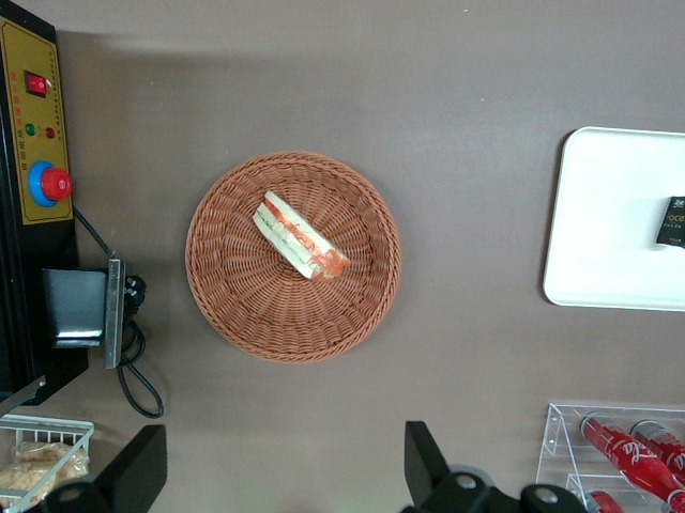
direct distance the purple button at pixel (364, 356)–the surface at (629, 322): Can't see any purple button.
depth to the surface at (35, 213): 51.1 centimeters.
lens-to-red button at pixel (58, 184) distance: 53.8 centimeters.
